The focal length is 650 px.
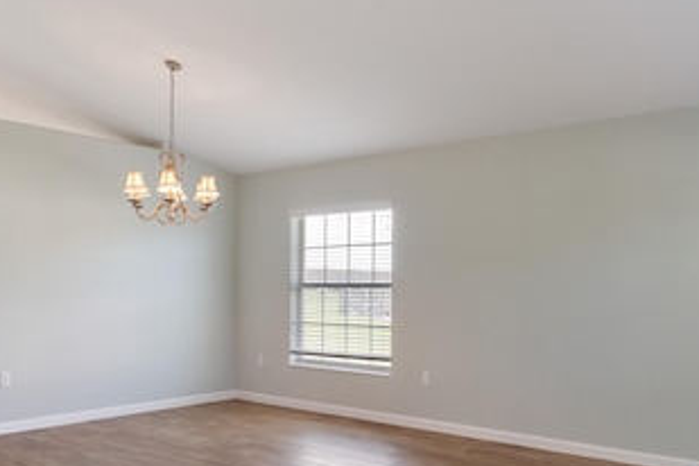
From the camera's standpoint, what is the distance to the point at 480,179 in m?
5.26

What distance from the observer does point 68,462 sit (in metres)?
4.57

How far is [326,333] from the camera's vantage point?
6.44 m

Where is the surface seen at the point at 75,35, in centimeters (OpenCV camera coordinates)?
(-189, -136, 493)

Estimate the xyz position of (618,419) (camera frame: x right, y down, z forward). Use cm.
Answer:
(189, 131, 432)

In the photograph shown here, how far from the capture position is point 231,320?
720 centimetres

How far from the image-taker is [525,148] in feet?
16.4

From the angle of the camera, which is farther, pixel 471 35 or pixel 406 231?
pixel 406 231

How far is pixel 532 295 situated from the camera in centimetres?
484

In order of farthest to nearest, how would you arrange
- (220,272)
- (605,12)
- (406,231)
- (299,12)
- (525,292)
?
(220,272) > (406,231) > (525,292) > (299,12) > (605,12)

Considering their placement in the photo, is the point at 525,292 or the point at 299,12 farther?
the point at 525,292

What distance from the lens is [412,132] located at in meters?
5.41

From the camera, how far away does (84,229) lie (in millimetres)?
6138

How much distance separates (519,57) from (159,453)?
368cm

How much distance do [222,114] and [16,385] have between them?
2.85m

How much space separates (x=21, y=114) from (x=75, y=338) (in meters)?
2.31

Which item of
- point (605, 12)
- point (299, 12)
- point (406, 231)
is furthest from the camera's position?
point (406, 231)

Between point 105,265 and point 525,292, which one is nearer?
point 525,292

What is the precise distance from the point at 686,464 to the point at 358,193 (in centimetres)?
356

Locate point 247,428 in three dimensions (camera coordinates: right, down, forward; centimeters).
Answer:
(-86, 170, 558)

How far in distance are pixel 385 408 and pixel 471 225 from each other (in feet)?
6.08

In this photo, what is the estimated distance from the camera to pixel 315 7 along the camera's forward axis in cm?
394

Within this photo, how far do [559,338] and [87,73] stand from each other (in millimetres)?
4225
